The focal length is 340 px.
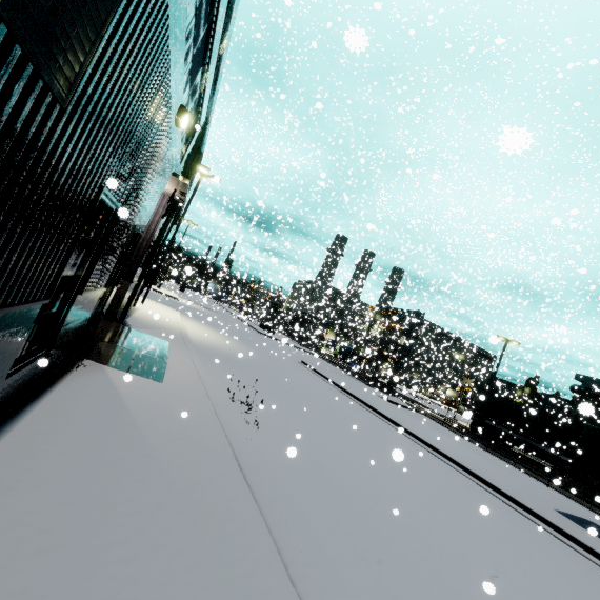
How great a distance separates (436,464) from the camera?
1353 cm

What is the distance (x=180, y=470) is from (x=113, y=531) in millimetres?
1596

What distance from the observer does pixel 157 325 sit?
1631 centimetres

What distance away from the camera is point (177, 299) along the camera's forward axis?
42604mm

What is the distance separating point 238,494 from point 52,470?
2416 mm

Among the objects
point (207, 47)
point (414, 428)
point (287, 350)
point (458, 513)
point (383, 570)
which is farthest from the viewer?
point (287, 350)

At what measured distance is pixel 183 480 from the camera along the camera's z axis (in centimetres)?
473

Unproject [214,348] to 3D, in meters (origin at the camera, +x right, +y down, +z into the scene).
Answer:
(-4.66, 2.69, 18.36)

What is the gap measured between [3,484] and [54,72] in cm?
378

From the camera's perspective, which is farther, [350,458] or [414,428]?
[414,428]

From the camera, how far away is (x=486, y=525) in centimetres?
898

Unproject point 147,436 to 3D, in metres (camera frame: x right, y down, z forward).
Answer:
(-2.50, 2.25, 5.55)

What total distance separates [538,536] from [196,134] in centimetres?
1614

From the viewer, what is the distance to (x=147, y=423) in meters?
5.95

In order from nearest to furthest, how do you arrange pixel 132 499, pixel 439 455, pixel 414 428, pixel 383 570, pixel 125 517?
pixel 125 517 < pixel 132 499 < pixel 383 570 < pixel 439 455 < pixel 414 428

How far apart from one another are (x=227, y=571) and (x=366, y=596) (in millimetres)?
2141

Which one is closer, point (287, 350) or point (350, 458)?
point (350, 458)

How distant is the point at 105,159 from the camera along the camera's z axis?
12.7ft

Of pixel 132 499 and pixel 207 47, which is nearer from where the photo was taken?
pixel 132 499

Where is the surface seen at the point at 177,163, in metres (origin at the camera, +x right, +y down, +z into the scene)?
(-3.48, -3.86, 9.61)

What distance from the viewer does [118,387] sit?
6976mm

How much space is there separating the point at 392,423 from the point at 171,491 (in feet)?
52.9

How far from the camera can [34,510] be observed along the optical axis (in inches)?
128
